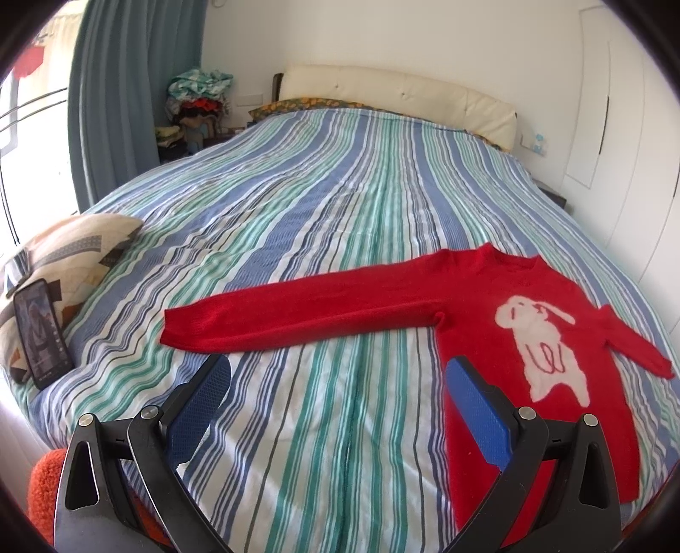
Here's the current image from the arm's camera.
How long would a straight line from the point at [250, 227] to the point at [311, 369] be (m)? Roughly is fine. 0.32m
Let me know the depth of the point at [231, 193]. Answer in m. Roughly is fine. 0.58m
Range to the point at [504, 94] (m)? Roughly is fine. 1.23m
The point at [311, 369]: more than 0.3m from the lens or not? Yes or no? No
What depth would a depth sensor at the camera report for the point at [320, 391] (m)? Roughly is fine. 0.22m
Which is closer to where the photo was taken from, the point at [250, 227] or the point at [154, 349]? The point at [154, 349]
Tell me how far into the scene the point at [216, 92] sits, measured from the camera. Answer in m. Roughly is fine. 1.44m
